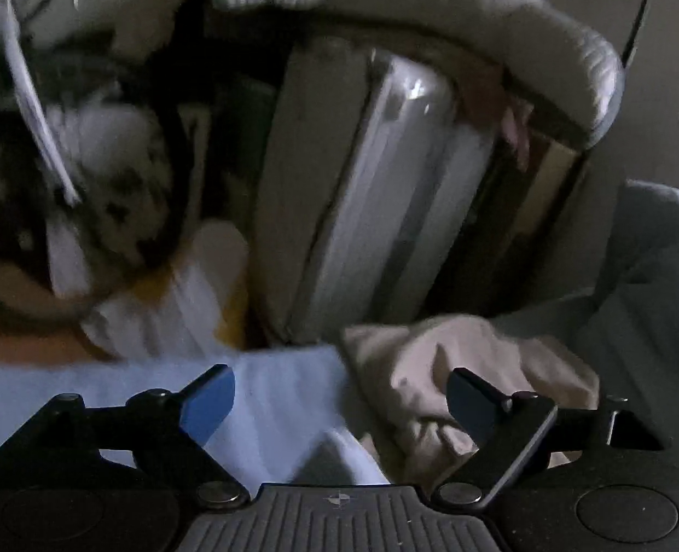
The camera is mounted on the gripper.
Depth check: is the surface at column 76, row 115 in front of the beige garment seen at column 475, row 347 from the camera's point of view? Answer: no
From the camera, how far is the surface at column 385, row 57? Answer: about 544 millimetres
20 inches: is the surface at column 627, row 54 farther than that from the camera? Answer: yes
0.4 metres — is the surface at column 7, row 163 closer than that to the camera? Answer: no
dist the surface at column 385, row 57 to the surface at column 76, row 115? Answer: about 657 millimetres
